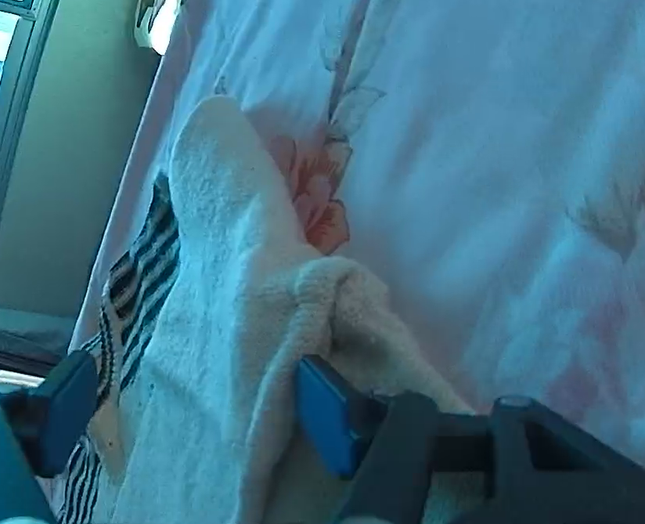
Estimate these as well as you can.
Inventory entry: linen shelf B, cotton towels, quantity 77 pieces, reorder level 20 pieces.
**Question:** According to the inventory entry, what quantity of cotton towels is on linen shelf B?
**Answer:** The quantity of cotton towels is 77 pieces.

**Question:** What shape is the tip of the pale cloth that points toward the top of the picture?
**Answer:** Narrow and rounded

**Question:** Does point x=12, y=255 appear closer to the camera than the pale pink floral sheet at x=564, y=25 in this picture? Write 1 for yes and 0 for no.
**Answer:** 0

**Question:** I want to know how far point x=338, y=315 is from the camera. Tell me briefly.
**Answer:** The scene depth at point x=338, y=315 is 139 mm.

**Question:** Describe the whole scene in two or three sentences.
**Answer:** A cream or white cloth lies bunched up on a pale sheet printed with flowers and leaves, with black-and-white striped fabric along its left side. Dark gripper jaws with blue pads reach in from the bottom of the picture. A plain wall is visible at the upper left.

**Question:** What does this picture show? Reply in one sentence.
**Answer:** A gripper with blue-padded jaws is at a pale cloth lying on a floral-patterned sheet.

